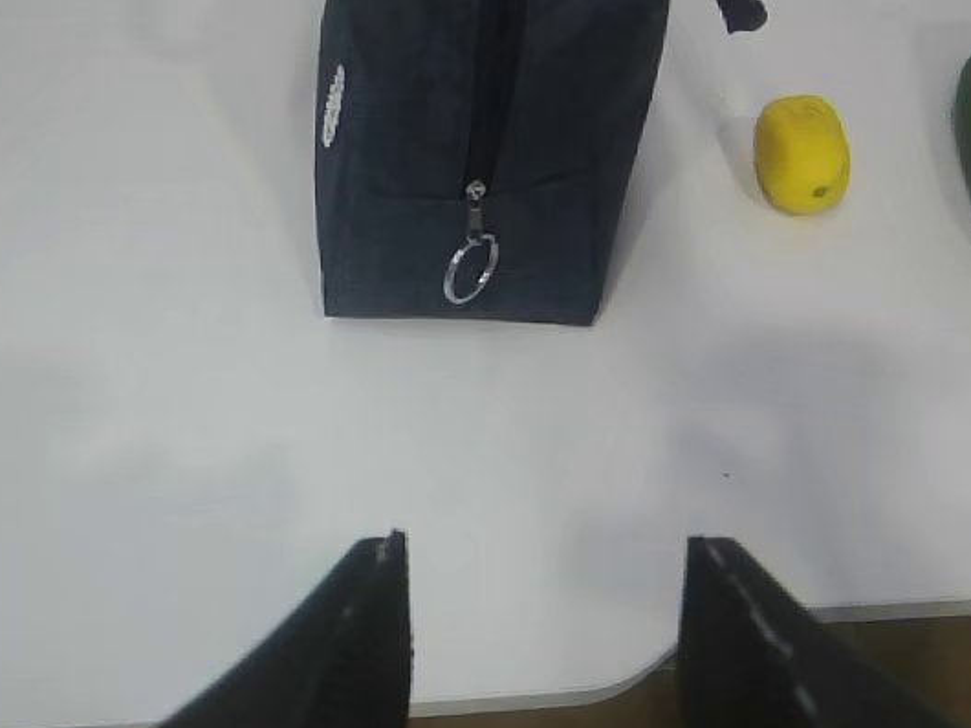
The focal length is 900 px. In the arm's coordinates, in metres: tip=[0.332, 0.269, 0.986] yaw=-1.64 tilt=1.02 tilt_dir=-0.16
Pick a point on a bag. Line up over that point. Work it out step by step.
Bag: pixel (484, 121)
Where the gripper would land: below the image
Gap right in the image ≈ -0.008 m
Gap up in the image ≈ 0.215 m
Image right, in the arm's axes = (cos(yaw), sin(yaw)) = (cos(-1.64), sin(-1.64)) = (-0.069, -0.998)
Image up, in the arm's axes = (-sin(yaw), cos(yaw)) = (0.998, -0.069)
Move = gap right × image right + gap up × image up = -0.008 × (-0.069, -0.998) + 0.215 × (0.998, -0.069) = (0.215, -0.007) m
New position = tip + move = (0.332, 0.269) + (0.215, -0.007) = (0.547, 0.262) m
Length of the move = √(0.215² + (-0.007)²) = 0.215 m
Lined up before the move (within 0.02 m)? 0.215 ≥ 0.02, so no
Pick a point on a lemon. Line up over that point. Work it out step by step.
Lemon: pixel (803, 151)
Where the gripper would land: below the image
Gap right in the image ≈ 0.163 m
Gap up in the image ≈ 0.326 m
Image right, in the arm's axes = (cos(yaw), sin(yaw)) = (cos(-1.64), sin(-1.64)) = (-0.069, -0.998)
Image up, in the arm's axes = (-sin(yaw), cos(yaw)) = (0.998, -0.069)
Move = gap right × image right + gap up × image up = 0.163 × (-0.069, -0.998) + 0.326 × (0.998, -0.069) = (0.314, -0.185) m
New position = tip + move = (0.332, 0.269) + (0.314, -0.185) = (0.646, 0.084) m
Length of the move = √(0.314² + (-0.185)²) = 0.364 m
Lined up before the move (within 0.02 m)? 0.364 ≥ 0.02, so no
